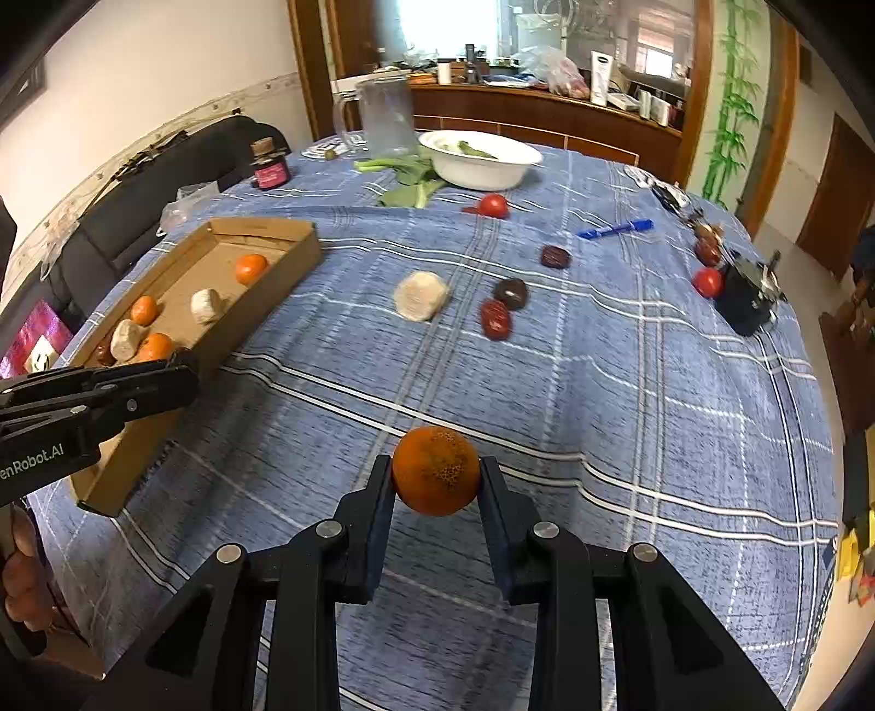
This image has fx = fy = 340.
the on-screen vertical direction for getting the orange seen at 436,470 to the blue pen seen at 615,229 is up
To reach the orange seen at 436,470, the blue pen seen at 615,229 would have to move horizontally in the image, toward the left.
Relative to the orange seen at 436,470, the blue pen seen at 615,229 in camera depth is farther.
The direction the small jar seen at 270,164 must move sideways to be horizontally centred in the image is right.
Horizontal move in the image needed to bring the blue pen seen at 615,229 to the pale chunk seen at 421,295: left.
